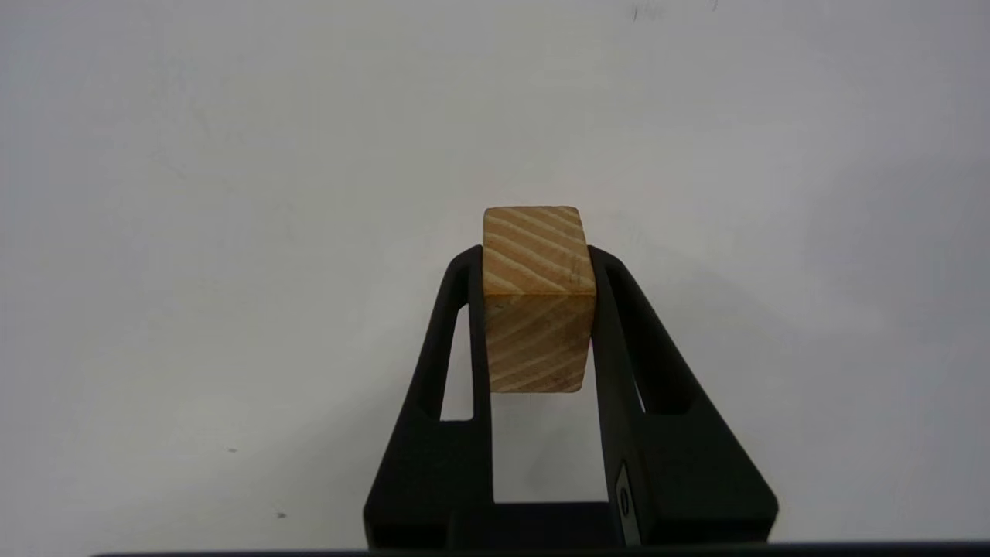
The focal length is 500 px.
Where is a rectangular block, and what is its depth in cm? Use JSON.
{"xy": [539, 297], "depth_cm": 11.1}
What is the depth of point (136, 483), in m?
0.153
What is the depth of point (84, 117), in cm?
16.7
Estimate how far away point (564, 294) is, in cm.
11.0
